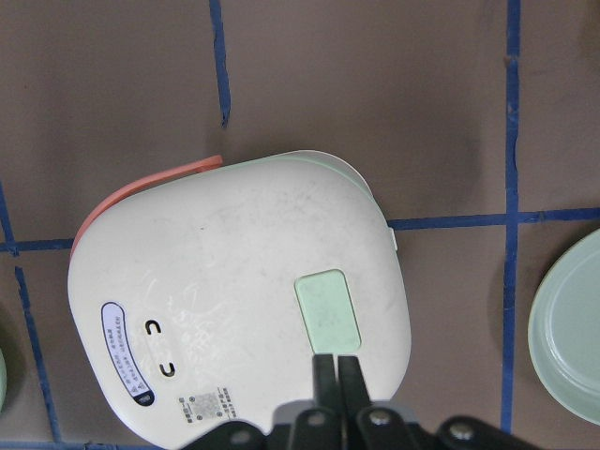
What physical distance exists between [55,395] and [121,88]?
34.3 centimetres

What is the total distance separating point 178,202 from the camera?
0.22 meters

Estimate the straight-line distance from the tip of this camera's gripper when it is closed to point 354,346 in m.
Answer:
0.06

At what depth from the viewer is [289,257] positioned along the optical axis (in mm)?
214

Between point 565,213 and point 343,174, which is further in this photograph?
point 565,213

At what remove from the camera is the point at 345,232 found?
0.21m

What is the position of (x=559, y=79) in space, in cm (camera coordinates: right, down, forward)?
(20.5, -11.6, 35.0)

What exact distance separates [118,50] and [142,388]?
29.6 centimetres

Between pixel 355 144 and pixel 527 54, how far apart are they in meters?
0.15

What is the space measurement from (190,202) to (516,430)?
1.302ft

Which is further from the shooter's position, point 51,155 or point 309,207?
point 51,155

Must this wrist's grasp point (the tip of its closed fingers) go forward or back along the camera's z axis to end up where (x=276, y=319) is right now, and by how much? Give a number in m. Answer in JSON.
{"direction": "forward", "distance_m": 0.061}

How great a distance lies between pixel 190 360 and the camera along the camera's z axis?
0.23 meters

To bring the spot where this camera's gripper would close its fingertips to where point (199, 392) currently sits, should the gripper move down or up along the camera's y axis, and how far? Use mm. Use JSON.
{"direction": "down", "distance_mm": 33}

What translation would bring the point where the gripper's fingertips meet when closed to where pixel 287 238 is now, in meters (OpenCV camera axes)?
(-0.020, -0.052, 0.053)

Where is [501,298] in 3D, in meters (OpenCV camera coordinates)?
(0.178, 0.070, 0.395)

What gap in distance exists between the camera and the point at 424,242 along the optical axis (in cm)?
39.2

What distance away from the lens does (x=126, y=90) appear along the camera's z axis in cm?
39.3

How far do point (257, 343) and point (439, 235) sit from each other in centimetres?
22.5

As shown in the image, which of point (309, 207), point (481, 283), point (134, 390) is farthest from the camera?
point (481, 283)

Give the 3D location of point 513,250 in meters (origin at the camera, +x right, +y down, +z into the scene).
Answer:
(0.184, 0.026, 0.385)

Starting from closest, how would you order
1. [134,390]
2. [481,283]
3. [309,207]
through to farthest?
[309,207] → [134,390] → [481,283]

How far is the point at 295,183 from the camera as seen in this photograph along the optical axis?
0.21m

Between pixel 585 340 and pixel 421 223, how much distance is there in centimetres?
18.1

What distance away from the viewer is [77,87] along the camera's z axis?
0.40 meters

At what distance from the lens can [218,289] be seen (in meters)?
0.22

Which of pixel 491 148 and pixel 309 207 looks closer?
pixel 309 207
